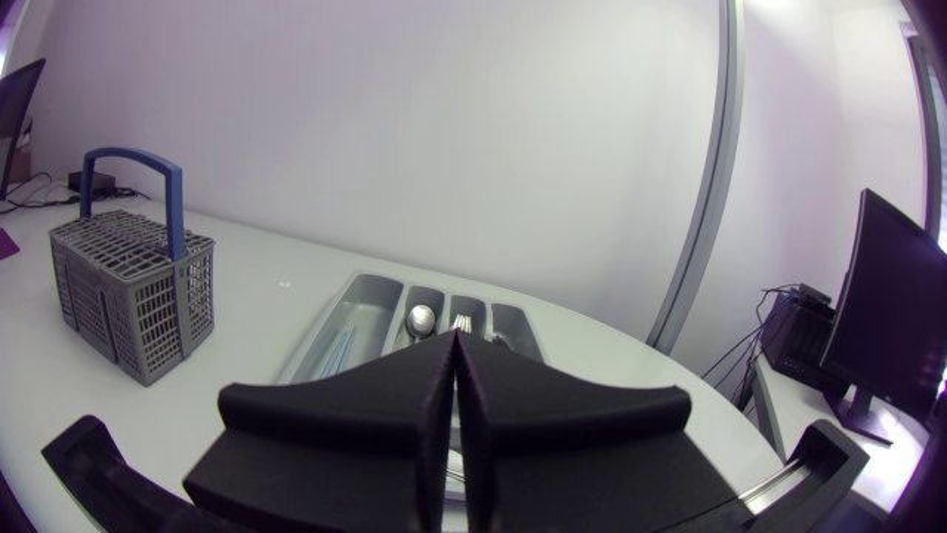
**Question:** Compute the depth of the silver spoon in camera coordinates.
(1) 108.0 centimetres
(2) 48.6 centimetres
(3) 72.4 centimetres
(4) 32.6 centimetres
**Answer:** (2)

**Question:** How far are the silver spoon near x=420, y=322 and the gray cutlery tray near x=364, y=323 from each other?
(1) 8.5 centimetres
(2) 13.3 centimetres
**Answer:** (1)

